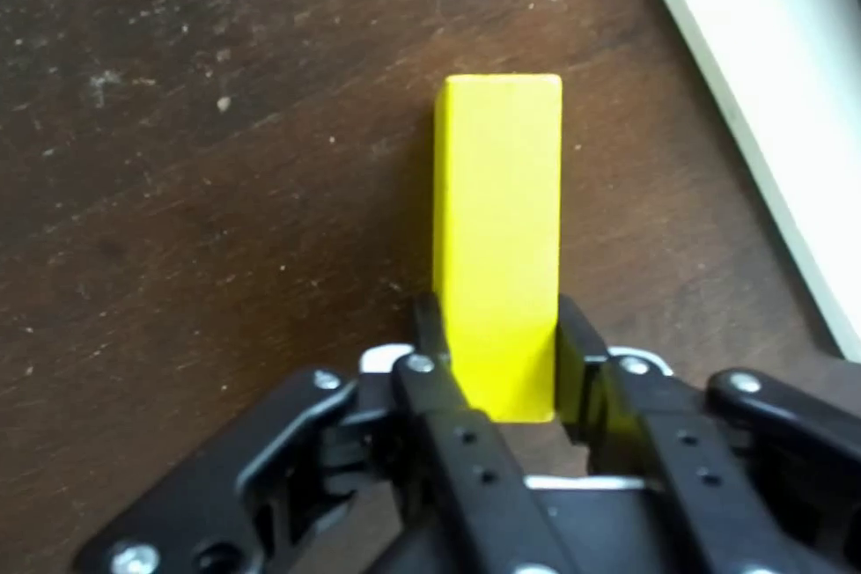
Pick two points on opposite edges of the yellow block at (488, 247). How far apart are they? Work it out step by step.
Actual size ≈ 3.0 cm
Edges: (433, 247), (560, 249)
Apparent size = √((560 - 433)² + (249 - 247)²) = 127 px
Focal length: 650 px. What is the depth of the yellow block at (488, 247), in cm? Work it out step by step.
Distance from the camera = focal length × actual size / apparent size = 650 × 3.0 / 127 = 15.4 cm
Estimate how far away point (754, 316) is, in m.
0.192
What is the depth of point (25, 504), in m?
0.165
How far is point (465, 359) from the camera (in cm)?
15.2
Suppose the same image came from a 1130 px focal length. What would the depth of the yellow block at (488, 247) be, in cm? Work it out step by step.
Distance from the camera = focal length × actual size / apparent size = 1130 × 3.0 / 127 = 26.7 cm
